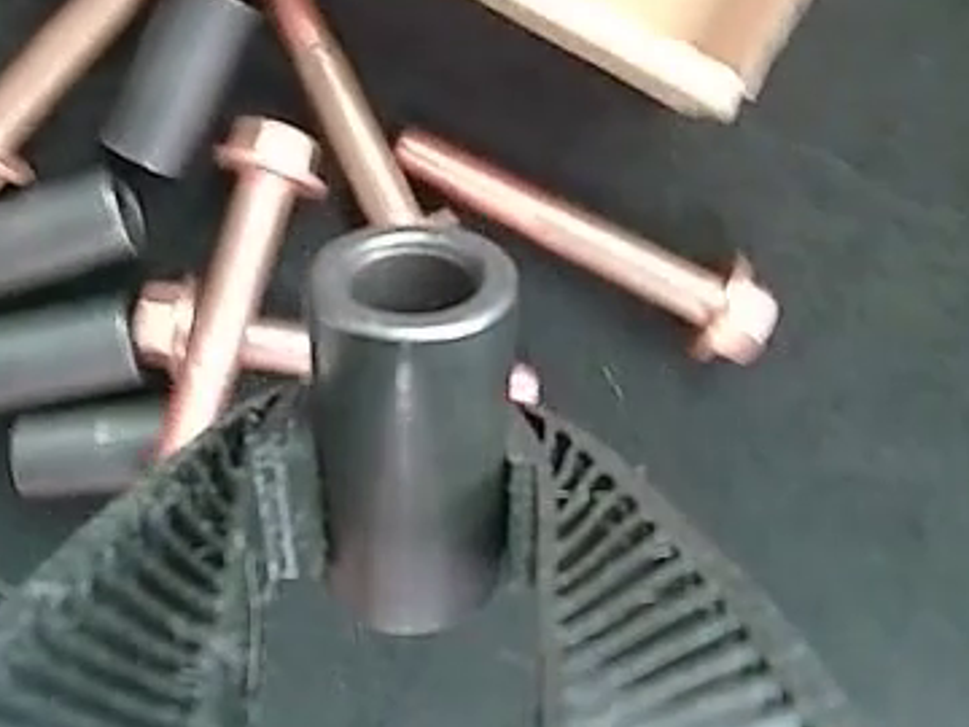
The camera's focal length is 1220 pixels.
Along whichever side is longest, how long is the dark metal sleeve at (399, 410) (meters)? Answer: about 0.040 meters
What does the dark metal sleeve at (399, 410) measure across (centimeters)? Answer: about 1.8 centimeters
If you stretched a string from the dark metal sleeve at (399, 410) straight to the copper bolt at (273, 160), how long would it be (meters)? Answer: about 0.117 meters
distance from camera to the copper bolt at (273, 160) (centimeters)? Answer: about 22.0 centimeters
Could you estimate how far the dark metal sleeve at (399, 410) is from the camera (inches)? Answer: about 4.3 inches
